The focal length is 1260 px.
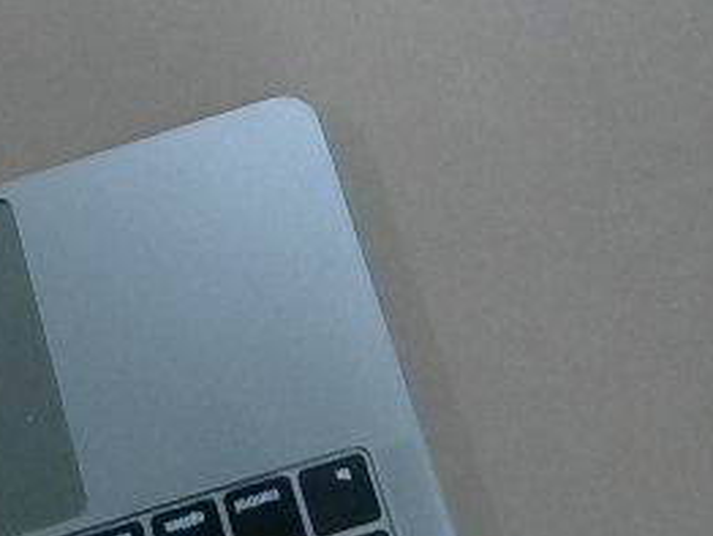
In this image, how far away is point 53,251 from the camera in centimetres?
32.3

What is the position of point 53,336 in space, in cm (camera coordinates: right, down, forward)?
(-7.8, 1.8, 32.0)

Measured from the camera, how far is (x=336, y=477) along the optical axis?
0.313 meters

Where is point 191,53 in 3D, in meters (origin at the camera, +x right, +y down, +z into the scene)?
(-0.045, -0.059, 0.340)

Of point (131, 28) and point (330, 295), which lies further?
point (131, 28)

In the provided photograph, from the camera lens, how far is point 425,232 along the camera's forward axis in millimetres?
331

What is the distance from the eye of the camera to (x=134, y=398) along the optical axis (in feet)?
1.040

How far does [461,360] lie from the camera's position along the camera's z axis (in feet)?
1.069

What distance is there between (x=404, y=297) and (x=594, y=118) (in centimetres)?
6.8

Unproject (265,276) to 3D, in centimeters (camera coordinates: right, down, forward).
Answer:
(-2.3, 0.2, 32.1)

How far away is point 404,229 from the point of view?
331mm

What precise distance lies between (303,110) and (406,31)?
0.037 m

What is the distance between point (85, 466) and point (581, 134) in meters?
0.153

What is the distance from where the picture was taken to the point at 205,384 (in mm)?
317

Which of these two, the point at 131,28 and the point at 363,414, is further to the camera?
the point at 131,28

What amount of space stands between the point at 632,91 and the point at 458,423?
9.8 centimetres

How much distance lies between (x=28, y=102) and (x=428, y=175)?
0.366ft

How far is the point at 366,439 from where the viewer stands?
0.314 metres

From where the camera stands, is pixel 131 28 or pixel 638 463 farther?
pixel 131 28

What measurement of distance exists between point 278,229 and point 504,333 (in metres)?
0.063

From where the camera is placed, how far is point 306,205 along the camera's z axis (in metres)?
0.324
